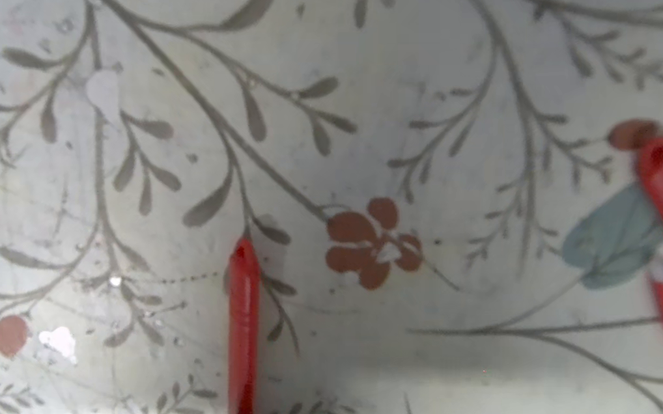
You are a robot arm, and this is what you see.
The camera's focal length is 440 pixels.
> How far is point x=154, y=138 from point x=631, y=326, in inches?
4.1 inches.
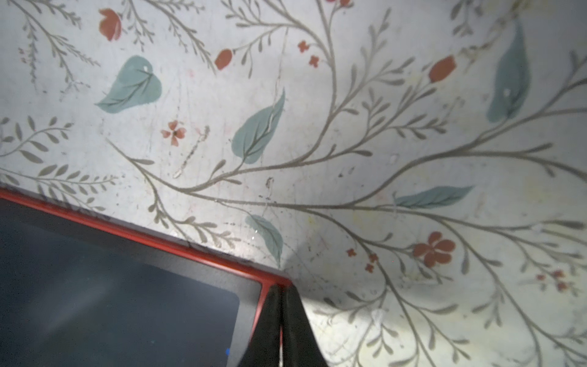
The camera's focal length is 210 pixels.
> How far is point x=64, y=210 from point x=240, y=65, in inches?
4.5 inches.
